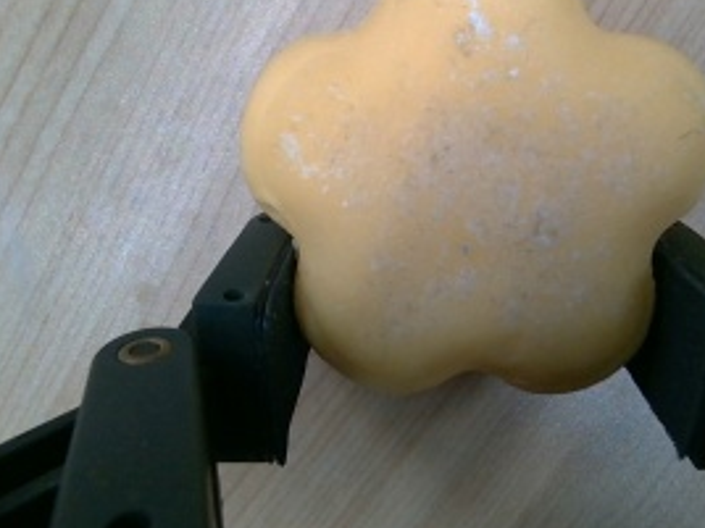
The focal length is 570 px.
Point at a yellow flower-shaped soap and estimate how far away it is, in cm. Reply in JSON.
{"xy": [482, 140], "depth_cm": 6.8}
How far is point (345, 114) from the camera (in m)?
0.069
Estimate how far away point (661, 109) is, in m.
0.068
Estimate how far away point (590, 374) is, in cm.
7.7
